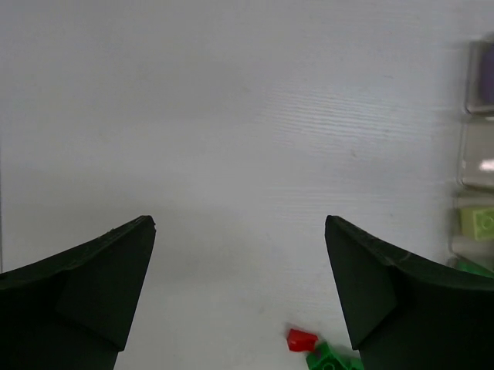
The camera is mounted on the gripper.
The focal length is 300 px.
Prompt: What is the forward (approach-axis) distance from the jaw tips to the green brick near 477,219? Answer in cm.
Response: Around 9.0 cm to go.

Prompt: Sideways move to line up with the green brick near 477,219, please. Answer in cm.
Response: Approximately 24.6 cm right.

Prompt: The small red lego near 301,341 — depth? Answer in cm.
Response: About 33.6 cm from the camera.

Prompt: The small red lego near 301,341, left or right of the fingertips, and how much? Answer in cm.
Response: Around 6.4 cm right.

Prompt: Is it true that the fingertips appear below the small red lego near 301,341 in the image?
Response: No.

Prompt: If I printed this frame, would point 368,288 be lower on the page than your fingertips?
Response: Yes.

